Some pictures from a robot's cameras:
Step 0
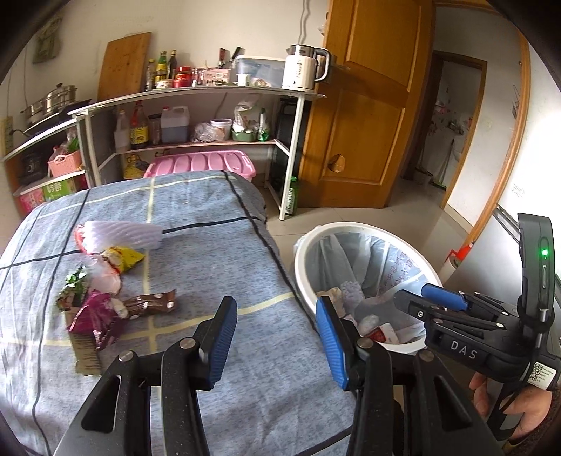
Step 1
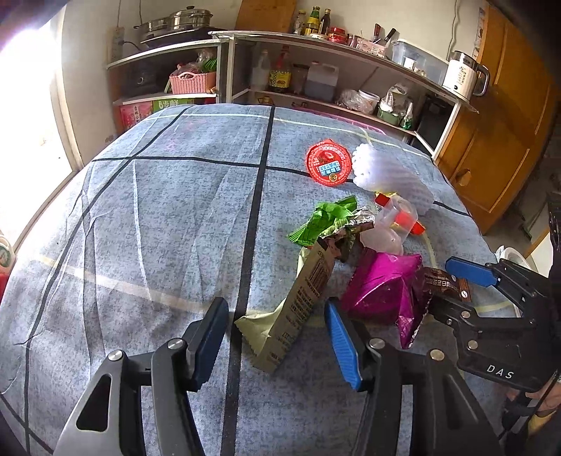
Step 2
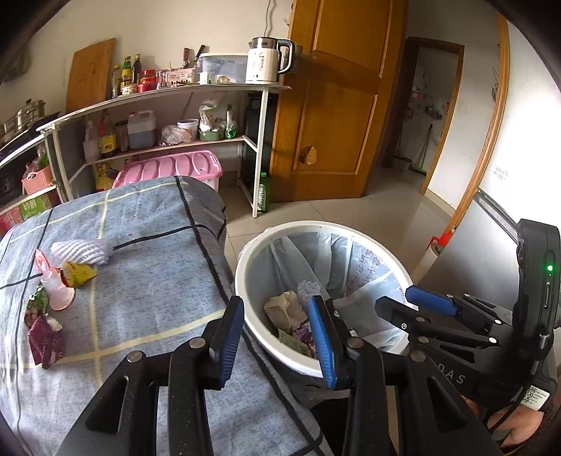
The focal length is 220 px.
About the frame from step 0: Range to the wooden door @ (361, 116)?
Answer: 104.5 centimeters
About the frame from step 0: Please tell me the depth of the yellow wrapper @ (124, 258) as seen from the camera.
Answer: 21.3 centimeters
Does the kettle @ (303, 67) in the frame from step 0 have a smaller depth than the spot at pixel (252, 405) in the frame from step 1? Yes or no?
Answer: no
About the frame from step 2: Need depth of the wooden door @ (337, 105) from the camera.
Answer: 103.7 centimeters
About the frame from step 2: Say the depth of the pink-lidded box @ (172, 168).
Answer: 90.2 centimeters
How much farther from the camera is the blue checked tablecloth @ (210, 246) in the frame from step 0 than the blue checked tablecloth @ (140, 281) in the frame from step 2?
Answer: 5.8 centimeters
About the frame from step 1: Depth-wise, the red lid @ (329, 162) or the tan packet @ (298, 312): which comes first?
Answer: the tan packet
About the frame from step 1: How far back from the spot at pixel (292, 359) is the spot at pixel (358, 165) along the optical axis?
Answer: 6.6 centimeters
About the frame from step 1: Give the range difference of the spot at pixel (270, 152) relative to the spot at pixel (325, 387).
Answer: 14.0 centimeters
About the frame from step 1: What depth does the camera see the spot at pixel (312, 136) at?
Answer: 28.7 centimeters
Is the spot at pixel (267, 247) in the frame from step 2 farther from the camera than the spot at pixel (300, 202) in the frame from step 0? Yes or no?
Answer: no
